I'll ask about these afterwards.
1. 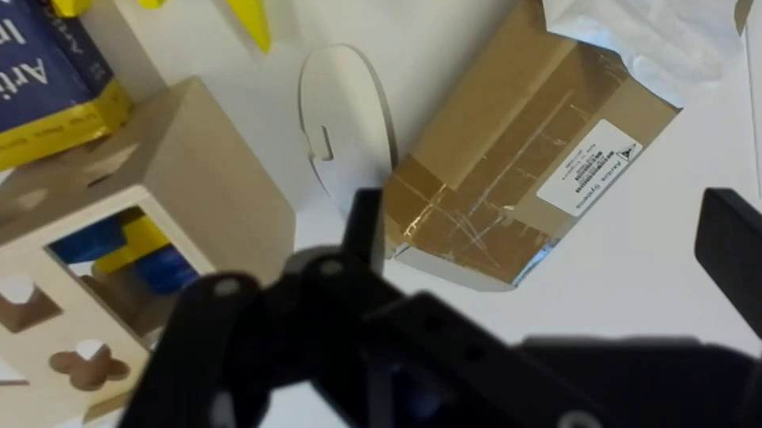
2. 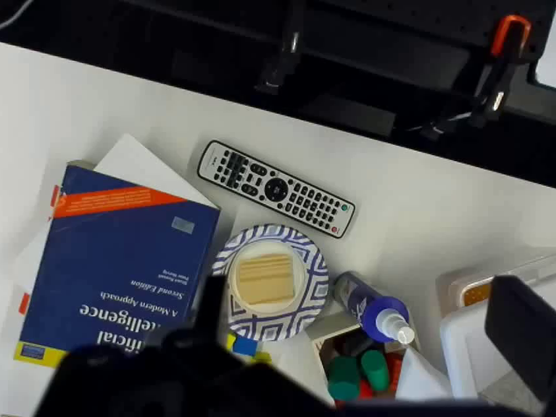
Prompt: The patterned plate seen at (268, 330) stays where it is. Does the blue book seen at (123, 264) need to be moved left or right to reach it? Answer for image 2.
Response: right

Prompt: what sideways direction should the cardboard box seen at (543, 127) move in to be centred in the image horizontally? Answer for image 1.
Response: left

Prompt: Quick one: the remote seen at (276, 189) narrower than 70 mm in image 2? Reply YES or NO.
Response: YES

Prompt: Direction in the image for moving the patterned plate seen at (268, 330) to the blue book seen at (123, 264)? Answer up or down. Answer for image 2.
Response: up

